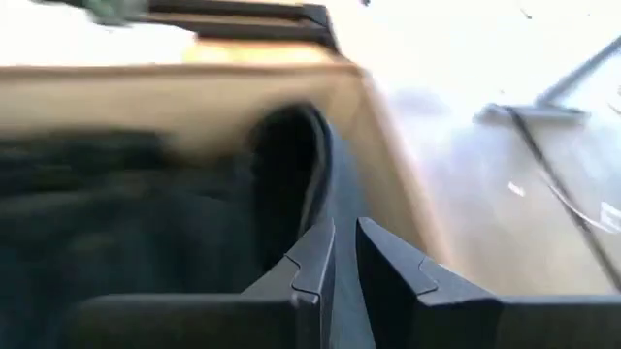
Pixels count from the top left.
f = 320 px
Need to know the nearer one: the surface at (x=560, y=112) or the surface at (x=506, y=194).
The surface at (x=506, y=194).
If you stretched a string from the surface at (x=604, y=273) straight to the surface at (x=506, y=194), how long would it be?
0.50 metres.
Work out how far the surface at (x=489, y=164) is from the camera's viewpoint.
1.51 metres.
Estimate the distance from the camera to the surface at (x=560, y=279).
1.28 metres.
